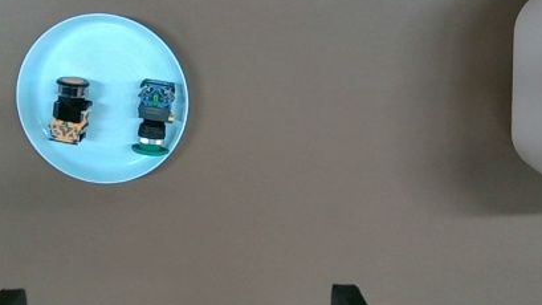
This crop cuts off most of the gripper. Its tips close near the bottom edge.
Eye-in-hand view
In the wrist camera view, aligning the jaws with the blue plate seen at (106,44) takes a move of 4.2 inches to the left and 3.6 inches up.
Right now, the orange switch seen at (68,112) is 16.1 inches from the gripper tips.
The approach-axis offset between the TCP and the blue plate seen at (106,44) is 15.7 inches.
